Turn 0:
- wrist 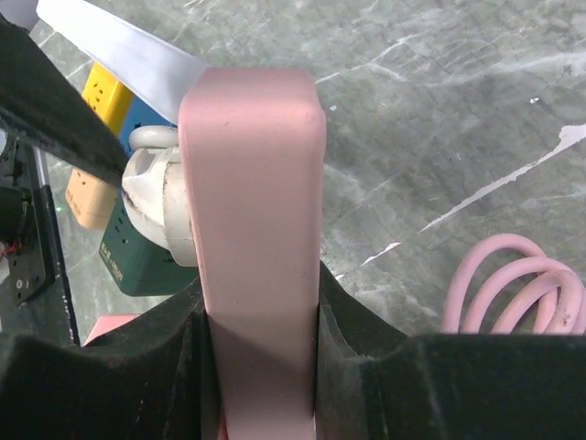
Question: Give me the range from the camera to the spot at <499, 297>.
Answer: 8.0 in

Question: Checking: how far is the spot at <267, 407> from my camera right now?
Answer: 4.4 in

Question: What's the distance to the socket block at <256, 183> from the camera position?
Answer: 3.0 in

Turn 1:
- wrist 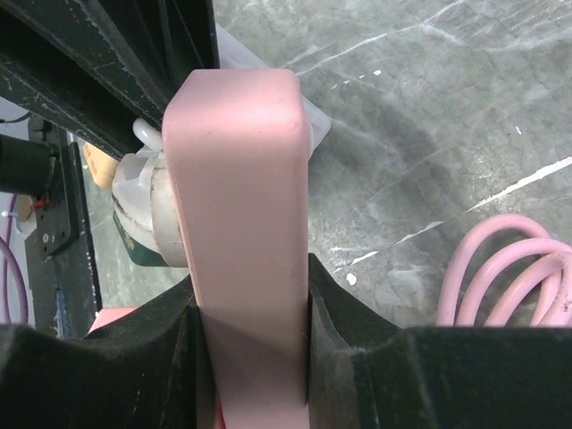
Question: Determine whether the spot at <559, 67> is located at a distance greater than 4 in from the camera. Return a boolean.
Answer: True

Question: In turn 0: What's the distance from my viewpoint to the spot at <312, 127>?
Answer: 2.8 in

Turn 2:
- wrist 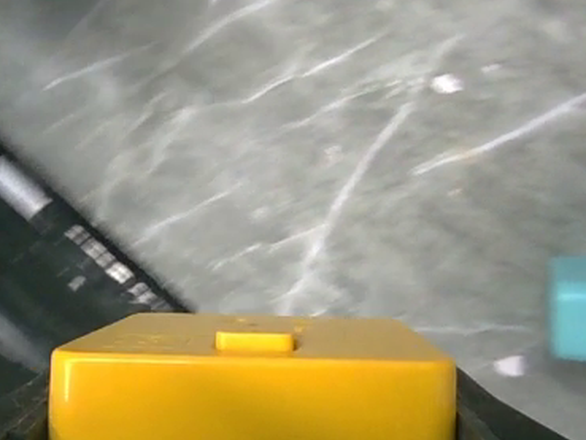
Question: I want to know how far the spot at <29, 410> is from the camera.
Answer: 3.8 in

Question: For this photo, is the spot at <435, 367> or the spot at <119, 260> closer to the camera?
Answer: The spot at <435, 367>

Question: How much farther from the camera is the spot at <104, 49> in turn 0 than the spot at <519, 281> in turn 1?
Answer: 1.3 in

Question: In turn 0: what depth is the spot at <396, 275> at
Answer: 9.1 in

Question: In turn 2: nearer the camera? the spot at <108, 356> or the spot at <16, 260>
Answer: The spot at <108, 356>

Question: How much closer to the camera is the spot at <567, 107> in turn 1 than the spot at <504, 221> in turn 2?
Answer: 2.5 in

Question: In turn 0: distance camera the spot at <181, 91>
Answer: 6.7 in

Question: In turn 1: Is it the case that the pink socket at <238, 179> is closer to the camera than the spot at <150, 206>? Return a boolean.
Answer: True

